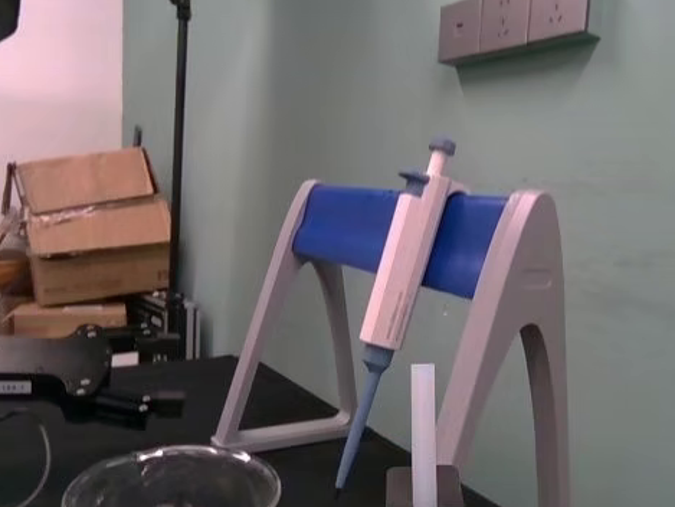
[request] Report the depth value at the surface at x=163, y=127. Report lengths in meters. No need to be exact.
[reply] 2.19 m
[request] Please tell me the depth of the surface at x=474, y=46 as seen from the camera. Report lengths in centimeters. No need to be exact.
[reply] 83 cm
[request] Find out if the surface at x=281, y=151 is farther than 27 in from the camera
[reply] yep
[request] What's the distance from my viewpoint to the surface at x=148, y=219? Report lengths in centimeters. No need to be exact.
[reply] 188 cm
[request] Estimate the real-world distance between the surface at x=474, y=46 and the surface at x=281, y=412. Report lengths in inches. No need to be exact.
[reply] 23 in
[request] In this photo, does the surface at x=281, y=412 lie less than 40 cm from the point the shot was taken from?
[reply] nope
